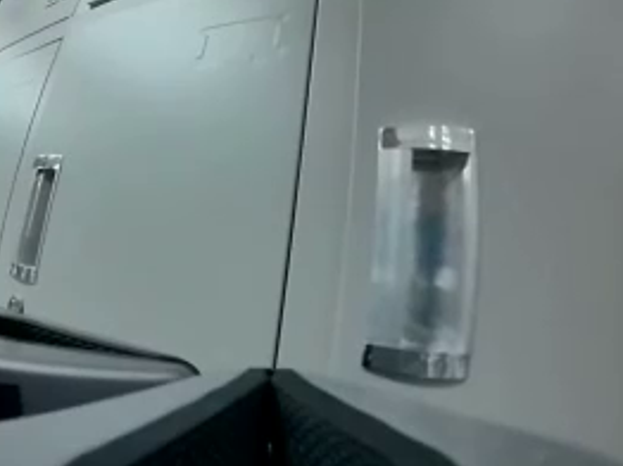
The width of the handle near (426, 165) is 4.7 centimeters.
